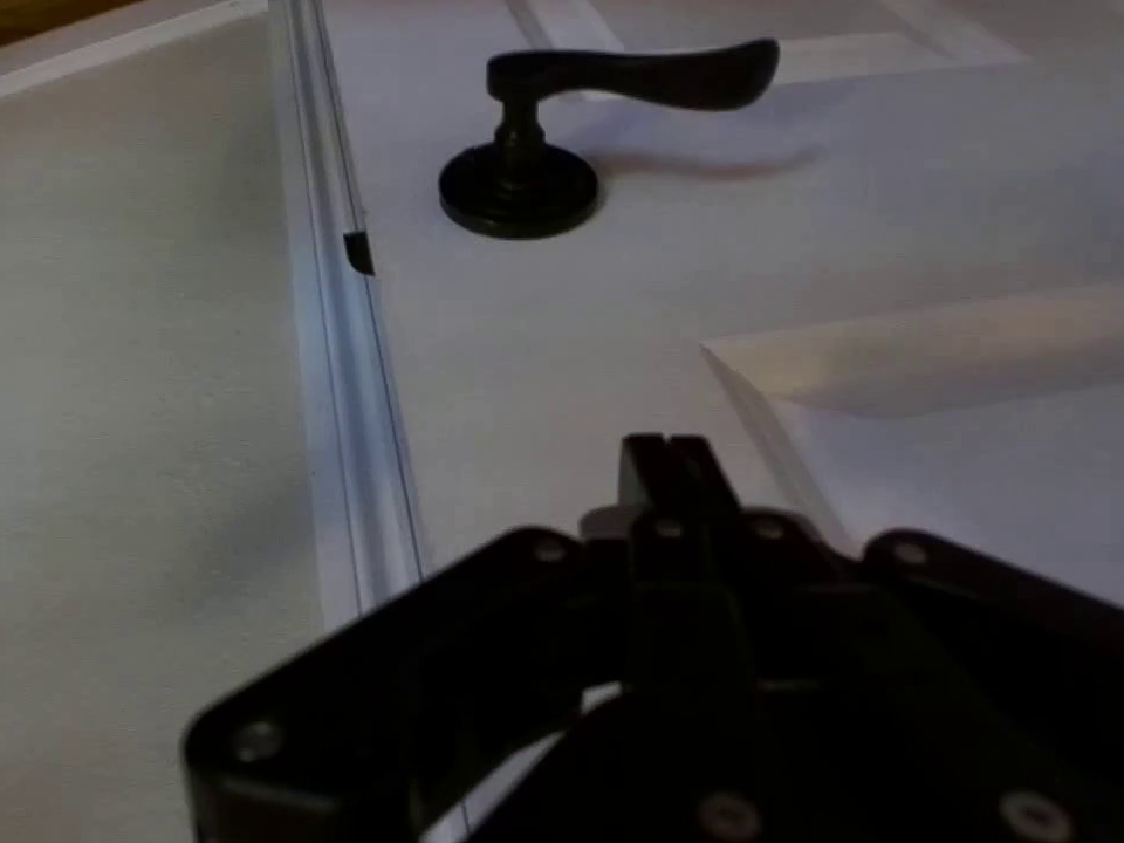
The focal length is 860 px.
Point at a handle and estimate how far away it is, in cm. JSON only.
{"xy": [712, 80], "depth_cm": 31.8}
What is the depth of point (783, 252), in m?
0.329
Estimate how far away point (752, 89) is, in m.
0.325
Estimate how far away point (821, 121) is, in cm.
40.3
